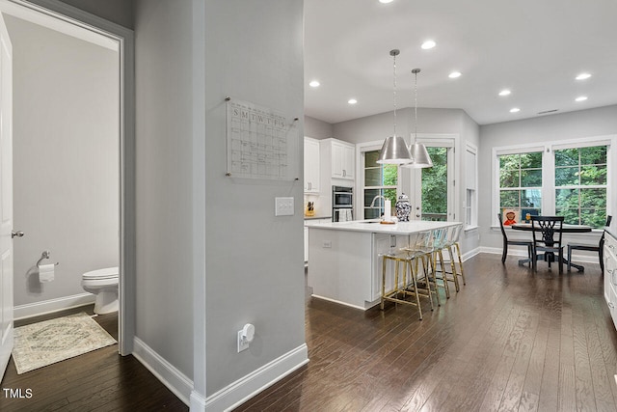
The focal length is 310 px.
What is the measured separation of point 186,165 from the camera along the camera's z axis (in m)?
1.74

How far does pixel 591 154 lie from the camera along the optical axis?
5.95 metres

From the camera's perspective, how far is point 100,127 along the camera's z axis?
3.52 m

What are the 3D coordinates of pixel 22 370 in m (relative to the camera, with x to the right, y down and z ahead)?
(-1.91, 1.10, 2.08)

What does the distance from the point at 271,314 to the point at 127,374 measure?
3.44ft

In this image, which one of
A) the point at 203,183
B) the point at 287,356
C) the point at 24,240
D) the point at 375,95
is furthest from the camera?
the point at 375,95

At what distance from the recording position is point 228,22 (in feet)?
5.54

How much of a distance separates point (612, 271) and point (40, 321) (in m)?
5.24

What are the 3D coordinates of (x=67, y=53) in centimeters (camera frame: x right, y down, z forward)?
(-254, -160, 328)

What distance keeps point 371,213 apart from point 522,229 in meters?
2.64

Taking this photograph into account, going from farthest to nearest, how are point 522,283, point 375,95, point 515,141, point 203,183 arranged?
1. point 515,141
2. point 375,95
3. point 522,283
4. point 203,183

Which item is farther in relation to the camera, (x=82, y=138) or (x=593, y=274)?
(x=593, y=274)

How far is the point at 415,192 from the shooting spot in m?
5.82

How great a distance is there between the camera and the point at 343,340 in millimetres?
2570

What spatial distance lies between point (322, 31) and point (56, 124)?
9.54 feet

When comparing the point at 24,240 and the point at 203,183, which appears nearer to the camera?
the point at 203,183

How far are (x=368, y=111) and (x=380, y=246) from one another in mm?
3610

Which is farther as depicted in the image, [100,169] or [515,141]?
[515,141]

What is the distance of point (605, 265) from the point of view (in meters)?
3.29

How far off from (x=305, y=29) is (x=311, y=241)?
7.50 ft

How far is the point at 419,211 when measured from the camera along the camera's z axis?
5.82 metres

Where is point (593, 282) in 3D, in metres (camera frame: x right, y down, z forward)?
(4.03, 1.08, 4.41)

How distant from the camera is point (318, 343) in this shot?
8.27 ft
